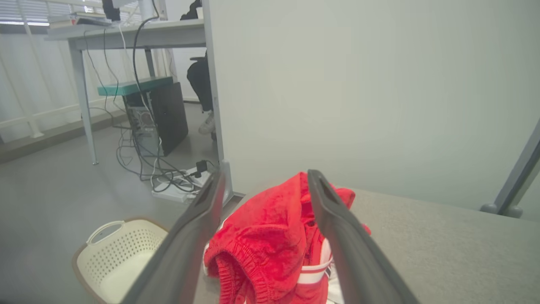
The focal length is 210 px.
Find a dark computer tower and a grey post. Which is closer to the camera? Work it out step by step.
Dark computer tower: at (166, 104), depth ≈ 148.9 cm
Grey post: at (76, 53), depth ≈ 108.2 cm
Compare the depths: 108.2 < 148.9
Answer: grey post
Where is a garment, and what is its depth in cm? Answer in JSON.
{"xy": [267, 252], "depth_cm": 22.5}
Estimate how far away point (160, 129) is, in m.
1.425
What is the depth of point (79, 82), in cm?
115.9
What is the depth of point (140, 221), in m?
0.709
